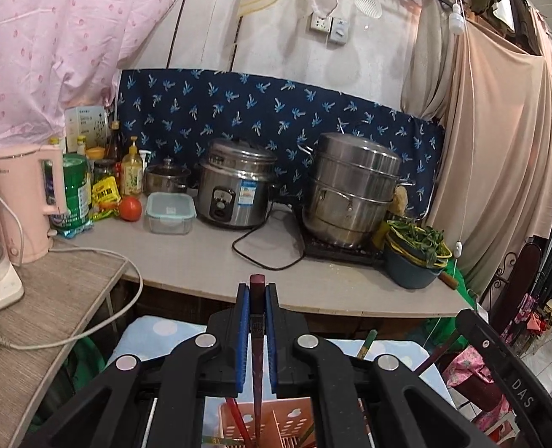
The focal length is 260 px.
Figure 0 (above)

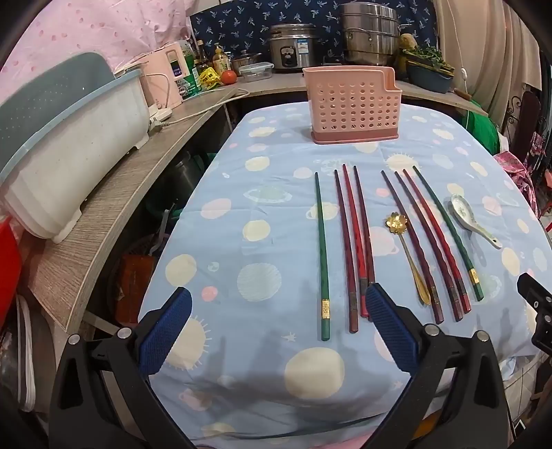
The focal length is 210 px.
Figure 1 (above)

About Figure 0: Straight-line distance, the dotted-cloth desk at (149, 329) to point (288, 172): 0.816 metres.
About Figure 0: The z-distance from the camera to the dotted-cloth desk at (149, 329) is 0.432 metres.
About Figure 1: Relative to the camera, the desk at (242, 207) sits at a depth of 0.297 metres.
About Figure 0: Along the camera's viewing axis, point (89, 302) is 0.355 metres out.
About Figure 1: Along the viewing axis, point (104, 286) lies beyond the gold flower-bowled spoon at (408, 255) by 0.225 metres.
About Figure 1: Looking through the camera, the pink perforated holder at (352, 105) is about 0.321 metres away.
